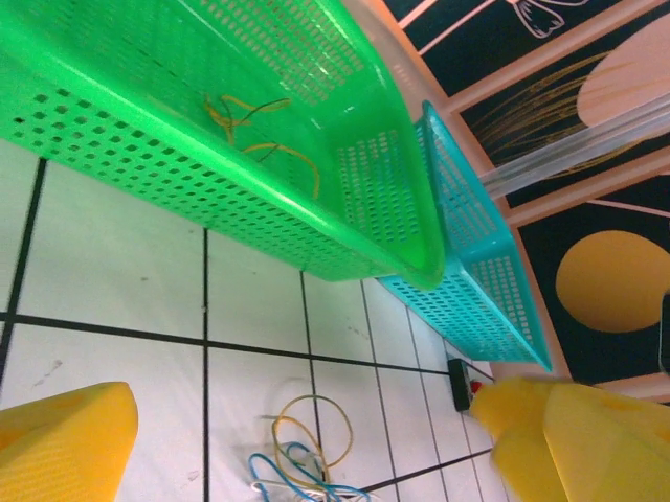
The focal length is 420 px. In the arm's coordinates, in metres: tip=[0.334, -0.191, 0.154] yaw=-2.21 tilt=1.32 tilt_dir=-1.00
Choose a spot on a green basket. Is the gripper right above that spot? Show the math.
Green basket: pixel (108, 81)
Going straight down, the gripper lands at: (37, 476)
Error right in the picture ≈ -0.065 m (measured in the arm's xy plane; from this camera angle, the point appears right of the landing spot)
Error up in the picture ≈ 0.094 m
Picture right, in the arm's axes = (cos(yaw), sin(yaw)) = (cos(-2.21), sin(-2.21)) = (-0.597, -0.803)
Picture up, in the arm's axes = (-sin(yaw), cos(yaw)) = (0.803, -0.597)
Move = error right · picture right + error up · picture up = -0.065 · (-0.597, -0.803) + 0.094 · (0.803, -0.597) = (0.114, -0.004) m
Target = tip + move = (0.334, -0.191) + (0.114, -0.004) = (0.448, -0.195) m
Distance to move = √(0.114² + (-0.004)²) = 0.114 m
Lined up (within 0.02 m)? 0.114 ≥ 0.02, so no
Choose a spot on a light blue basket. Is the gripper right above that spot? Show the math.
Light blue basket: pixel (479, 307)
Going straight down, the gripper lands at: (37, 476)
Error right in the picture ≈ 0.340 m
Error up in the picture ≈ 0.210 m
Picture right, in the arm's axes = (cos(yaw), sin(yaw)) = (cos(-2.21), sin(-2.21)) = (-0.597, -0.803)
Picture up, in the arm's axes = (-sin(yaw), cos(yaw)) = (0.803, -0.597)
Move = error right · picture right + error up · picture up = 0.340 · (-0.597, -0.803) + 0.210 · (0.803, -0.597) = (-0.034, -0.398) m
Target = tip + move = (0.334, -0.191) + (-0.034, -0.398) = (0.300, -0.589) m
Distance to move = √((-0.034)² + (-0.398)²) = 0.399 m
Lined up (within 0.02 m)? 0.399 ≥ 0.02, so no
